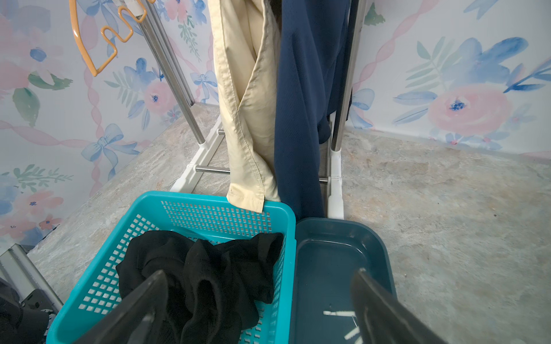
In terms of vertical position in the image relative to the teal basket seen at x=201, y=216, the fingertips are further down.
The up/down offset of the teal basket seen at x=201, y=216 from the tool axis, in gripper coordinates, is 18.7 cm down.
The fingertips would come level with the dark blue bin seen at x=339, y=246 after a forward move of 22.5 cm.
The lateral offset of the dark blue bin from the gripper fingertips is 15.2 cm right.
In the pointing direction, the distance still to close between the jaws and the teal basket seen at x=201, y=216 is 27.9 cm.
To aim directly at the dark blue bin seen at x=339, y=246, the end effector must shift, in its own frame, down.
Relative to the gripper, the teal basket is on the left.
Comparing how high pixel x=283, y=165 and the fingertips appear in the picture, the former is higher.
